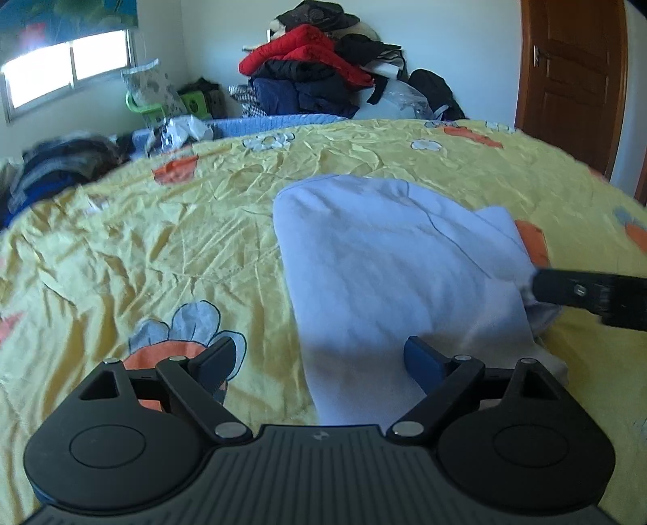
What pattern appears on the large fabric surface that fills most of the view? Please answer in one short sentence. It bears a pattern of large flowers in orange and greyish blue.
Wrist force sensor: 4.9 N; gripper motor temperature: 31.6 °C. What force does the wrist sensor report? 4.9 N
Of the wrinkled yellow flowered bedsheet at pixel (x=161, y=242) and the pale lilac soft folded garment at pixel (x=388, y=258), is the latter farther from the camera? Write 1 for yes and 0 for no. 0
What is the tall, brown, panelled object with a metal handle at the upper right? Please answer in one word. Door
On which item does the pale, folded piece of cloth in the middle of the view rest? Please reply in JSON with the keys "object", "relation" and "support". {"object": "pale folded cloth", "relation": "on", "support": "yellow bedsheet"}
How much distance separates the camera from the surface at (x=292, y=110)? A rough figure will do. Roughly 1.28 meters from the viewpoint.
